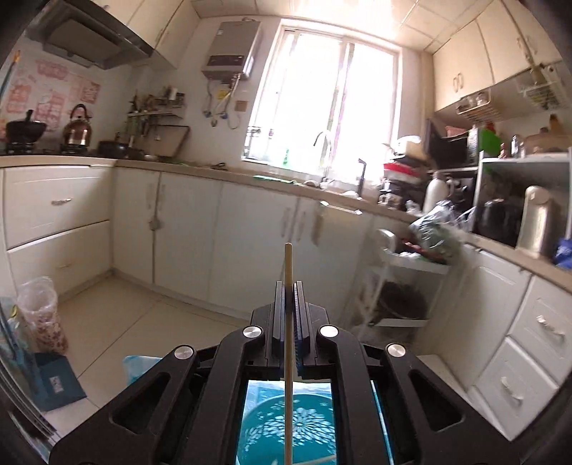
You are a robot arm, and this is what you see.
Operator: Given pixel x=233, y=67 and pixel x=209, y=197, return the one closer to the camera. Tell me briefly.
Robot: In the depth comparison of pixel x=233, y=67 and pixel x=209, y=197, the closer one is pixel x=209, y=197.
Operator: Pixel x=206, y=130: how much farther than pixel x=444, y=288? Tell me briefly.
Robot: The difference in camera distance, pixel x=206, y=130 minus pixel x=444, y=288, is 26.0 inches.
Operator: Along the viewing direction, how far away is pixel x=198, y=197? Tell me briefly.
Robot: The distance between the lens and pixel x=198, y=197 is 40.7 inches.
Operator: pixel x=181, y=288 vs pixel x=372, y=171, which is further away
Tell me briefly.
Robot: Comparing how far pixel x=181, y=288 and pixel x=372, y=171 are from the camera, the farther is pixel x=372, y=171.
